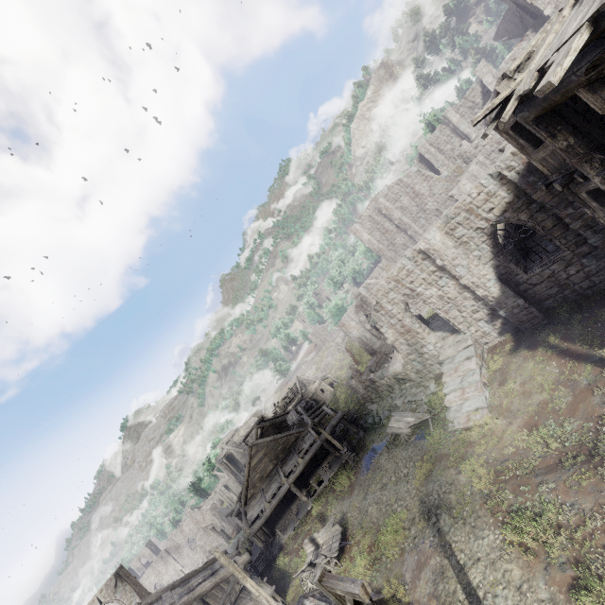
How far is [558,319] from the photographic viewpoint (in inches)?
587

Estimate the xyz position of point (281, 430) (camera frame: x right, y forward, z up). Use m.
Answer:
(-2.84, 40.41, -17.11)

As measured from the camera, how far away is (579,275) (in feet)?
45.8

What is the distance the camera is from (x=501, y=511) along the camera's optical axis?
10.8 metres

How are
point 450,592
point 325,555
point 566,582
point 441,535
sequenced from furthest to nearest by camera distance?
1. point 325,555
2. point 441,535
3. point 450,592
4. point 566,582

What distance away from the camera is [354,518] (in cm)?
1802

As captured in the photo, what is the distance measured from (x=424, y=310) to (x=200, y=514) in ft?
226

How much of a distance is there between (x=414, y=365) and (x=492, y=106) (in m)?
18.1

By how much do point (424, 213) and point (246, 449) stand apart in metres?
49.0

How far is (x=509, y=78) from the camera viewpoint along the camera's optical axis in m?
7.50

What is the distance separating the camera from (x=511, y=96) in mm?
6711

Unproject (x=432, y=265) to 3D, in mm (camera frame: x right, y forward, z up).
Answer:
(7452, 17344, 2141)

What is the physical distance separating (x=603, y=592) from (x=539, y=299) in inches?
467

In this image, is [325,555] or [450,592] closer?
[450,592]

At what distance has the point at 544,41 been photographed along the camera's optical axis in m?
6.53

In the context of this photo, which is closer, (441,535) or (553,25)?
(553,25)

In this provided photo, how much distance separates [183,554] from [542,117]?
8482cm

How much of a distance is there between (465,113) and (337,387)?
40244mm

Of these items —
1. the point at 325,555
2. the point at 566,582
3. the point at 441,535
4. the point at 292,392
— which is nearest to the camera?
the point at 566,582

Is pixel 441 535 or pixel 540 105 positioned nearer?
pixel 540 105

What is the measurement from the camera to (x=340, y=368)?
198 ft

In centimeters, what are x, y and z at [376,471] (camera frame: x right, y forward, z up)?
(483, 1967, -1097)

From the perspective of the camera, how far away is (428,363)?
2123cm
